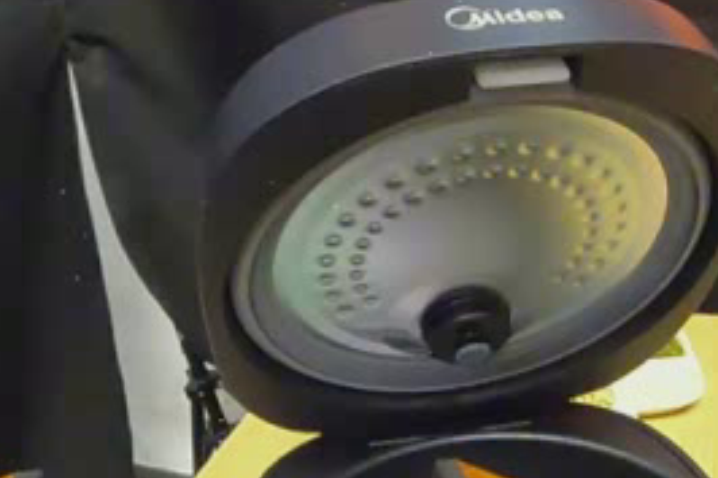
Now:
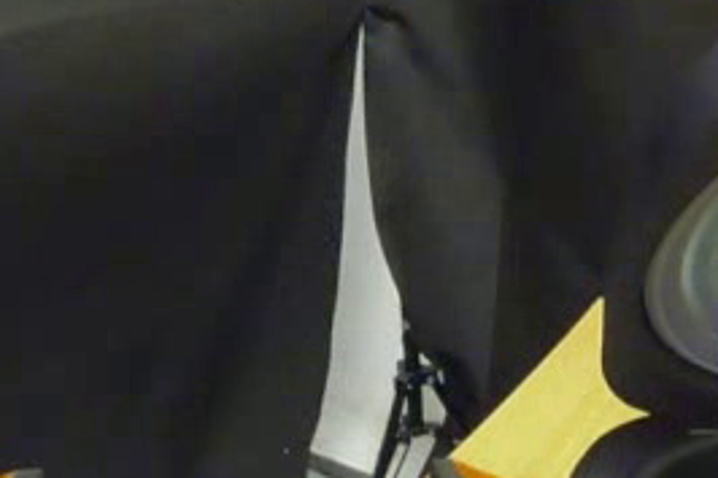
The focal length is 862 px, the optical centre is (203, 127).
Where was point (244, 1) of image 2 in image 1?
out of view
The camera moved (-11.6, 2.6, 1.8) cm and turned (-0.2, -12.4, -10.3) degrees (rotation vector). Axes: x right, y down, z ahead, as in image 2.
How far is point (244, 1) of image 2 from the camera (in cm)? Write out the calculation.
Same point in image 1: out of view, so can't triangulate
Depth ≈ 88.2 cm
